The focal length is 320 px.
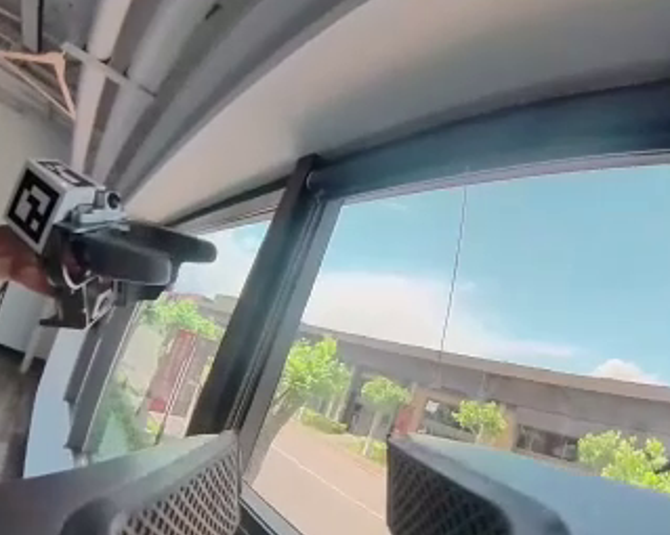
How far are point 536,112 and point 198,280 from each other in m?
1.159

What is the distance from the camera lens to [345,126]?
0.675 meters

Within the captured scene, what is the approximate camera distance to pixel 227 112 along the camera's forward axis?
745mm

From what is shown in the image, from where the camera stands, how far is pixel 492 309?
1.528 feet

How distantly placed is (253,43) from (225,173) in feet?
1.528

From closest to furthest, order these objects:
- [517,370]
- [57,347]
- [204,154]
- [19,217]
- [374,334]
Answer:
[19,217] < [517,370] < [374,334] < [204,154] < [57,347]

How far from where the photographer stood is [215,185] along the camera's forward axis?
122.7 centimetres

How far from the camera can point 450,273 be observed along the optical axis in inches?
21.09

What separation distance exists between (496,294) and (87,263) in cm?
52.5

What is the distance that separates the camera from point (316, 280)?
73.5cm

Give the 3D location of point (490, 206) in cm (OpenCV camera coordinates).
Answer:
(27.2, -10.7, 52.7)

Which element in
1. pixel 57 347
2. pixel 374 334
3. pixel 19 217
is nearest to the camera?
pixel 19 217

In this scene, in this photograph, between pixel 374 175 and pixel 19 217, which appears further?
pixel 374 175

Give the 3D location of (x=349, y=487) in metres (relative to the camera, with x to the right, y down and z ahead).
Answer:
(0.031, 0.375, 0.473)

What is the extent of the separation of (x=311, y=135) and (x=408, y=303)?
0.465 meters

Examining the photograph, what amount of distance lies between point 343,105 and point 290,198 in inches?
9.91

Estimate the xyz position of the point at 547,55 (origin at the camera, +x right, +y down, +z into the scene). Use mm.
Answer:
(305, -301, 365)

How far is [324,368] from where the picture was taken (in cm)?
62.4

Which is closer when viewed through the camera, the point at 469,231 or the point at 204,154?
the point at 469,231

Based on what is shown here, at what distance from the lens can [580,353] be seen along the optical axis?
359 mm

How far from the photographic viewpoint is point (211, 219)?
1351mm

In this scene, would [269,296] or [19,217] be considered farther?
[269,296]

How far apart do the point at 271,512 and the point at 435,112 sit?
80.4cm
